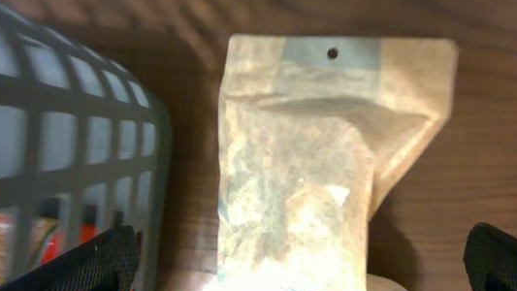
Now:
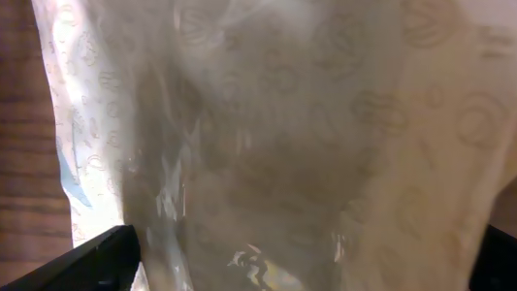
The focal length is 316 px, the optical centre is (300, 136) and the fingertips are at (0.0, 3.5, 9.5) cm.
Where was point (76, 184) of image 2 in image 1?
[225, 209]
